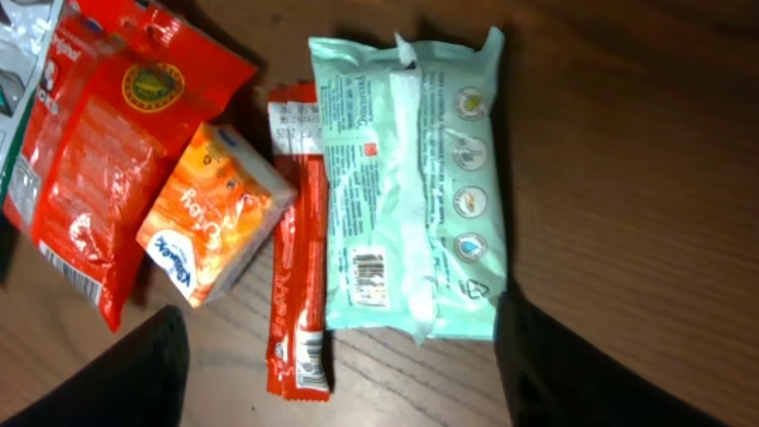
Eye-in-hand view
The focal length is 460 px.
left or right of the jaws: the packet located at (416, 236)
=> Right
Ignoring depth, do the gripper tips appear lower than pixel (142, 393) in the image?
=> No
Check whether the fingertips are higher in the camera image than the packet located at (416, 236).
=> No
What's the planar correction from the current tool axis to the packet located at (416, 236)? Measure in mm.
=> Right 35 mm / down 31 mm
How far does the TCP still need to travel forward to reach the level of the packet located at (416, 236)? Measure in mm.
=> 89 mm
